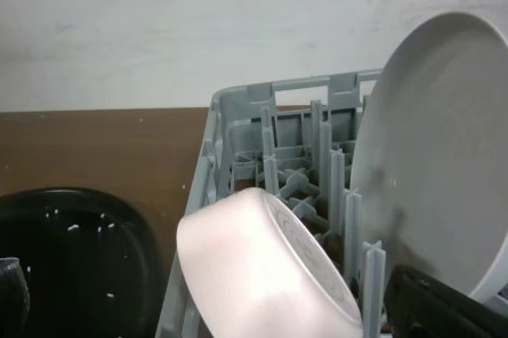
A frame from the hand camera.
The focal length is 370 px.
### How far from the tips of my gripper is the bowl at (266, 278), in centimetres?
8.4

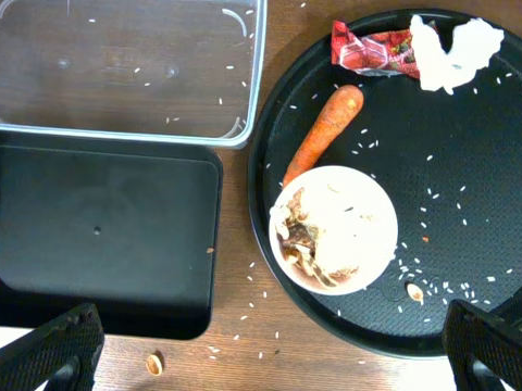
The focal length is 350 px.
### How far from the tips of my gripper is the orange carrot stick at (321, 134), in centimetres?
28.2

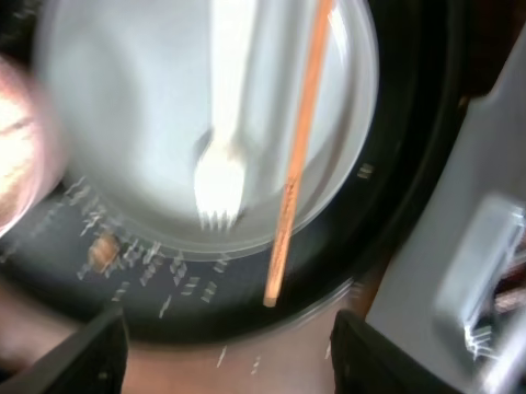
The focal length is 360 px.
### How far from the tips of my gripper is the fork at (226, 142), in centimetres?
13.3

